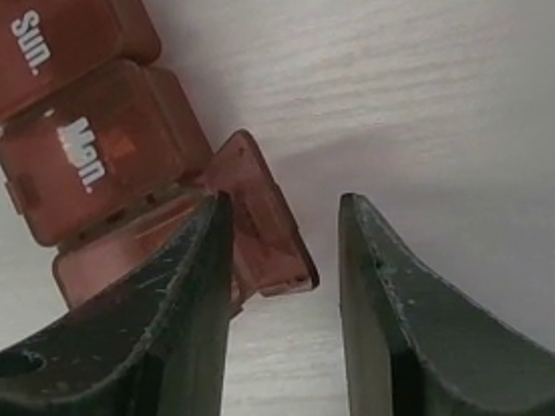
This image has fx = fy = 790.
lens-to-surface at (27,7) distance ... 16.5 cm
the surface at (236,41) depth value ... 17.6 cm
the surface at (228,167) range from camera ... 16.6 cm
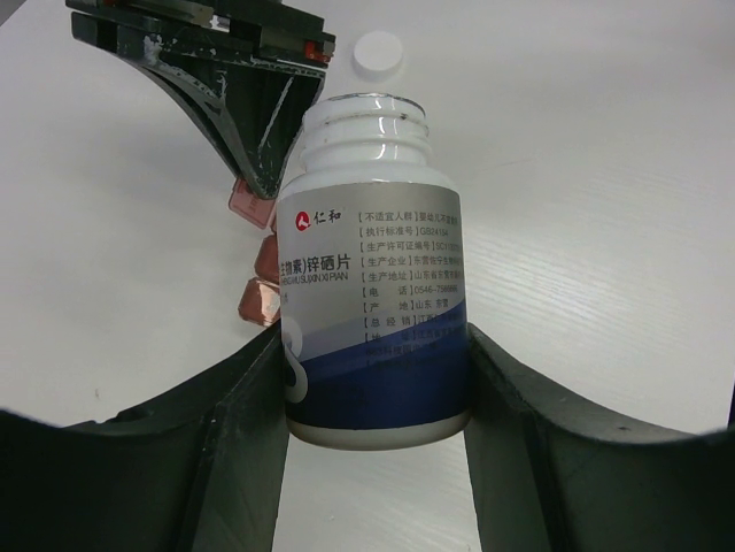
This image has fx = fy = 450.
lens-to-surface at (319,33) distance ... 21.3 cm
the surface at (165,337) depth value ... 30.5 cm
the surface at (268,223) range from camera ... 28.2 cm
